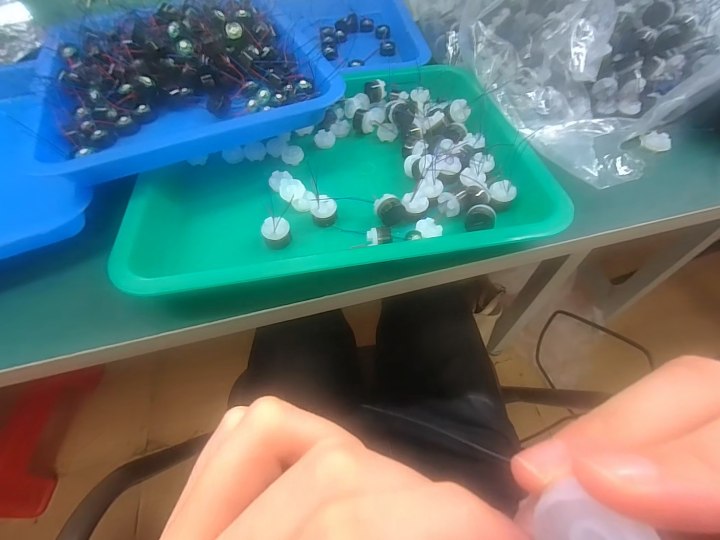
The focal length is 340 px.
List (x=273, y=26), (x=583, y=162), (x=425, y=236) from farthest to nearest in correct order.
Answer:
(x=273, y=26) > (x=583, y=162) > (x=425, y=236)

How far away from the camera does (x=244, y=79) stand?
33.8cm

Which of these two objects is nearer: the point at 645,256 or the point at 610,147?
the point at 610,147

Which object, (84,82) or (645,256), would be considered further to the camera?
(645,256)

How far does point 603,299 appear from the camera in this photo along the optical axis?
902 millimetres

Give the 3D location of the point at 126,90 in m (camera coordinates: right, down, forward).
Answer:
(-0.220, -0.170, 0.316)

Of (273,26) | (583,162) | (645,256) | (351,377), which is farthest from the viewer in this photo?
(645,256)

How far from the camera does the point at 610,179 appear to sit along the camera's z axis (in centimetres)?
27.2

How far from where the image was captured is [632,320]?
1.152m

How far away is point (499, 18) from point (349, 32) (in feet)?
0.704

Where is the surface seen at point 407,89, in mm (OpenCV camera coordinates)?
(52, -201, 373)

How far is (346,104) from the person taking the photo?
0.368 m

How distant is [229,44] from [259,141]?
4.21 inches

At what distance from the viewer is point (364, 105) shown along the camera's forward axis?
364 mm

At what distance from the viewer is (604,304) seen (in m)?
0.905

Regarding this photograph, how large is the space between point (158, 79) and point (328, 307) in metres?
0.278

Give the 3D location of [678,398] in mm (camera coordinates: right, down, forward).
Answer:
(71, 29, 74)

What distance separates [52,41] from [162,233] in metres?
0.303

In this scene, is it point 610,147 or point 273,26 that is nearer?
point 610,147

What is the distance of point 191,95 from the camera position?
1.105 feet

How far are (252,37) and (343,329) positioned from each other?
410mm

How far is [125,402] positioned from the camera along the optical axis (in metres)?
0.979

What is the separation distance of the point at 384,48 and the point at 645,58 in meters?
0.295
